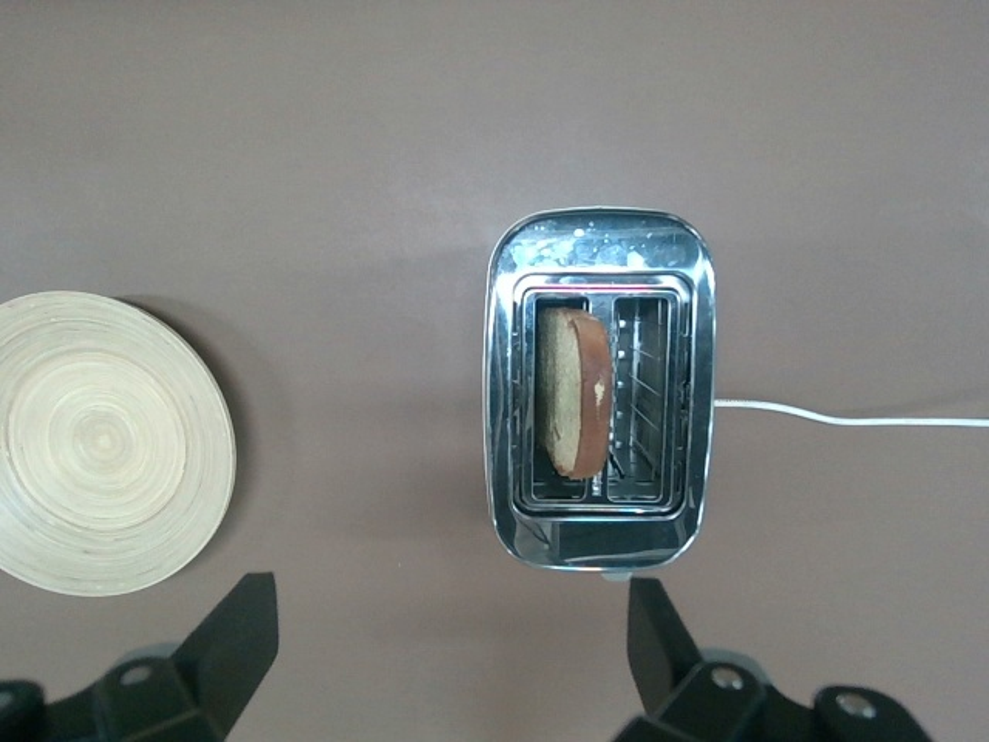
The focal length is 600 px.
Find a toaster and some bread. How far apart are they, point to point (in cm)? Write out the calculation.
Toaster: at (600, 534), depth ≈ 41.3 cm
Bread: at (575, 391), depth ≈ 36.2 cm
Gap in the image plane ≈ 10.3 cm
Depth gap = 41.3 − 36.2 = 5.1 cm
Distance = √(gap in the image plane² + depth gap²) = √(10.3² + 5.1²) = 11.5 cm
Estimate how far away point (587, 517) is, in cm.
41.0
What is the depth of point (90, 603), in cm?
63.7
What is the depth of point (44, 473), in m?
0.608
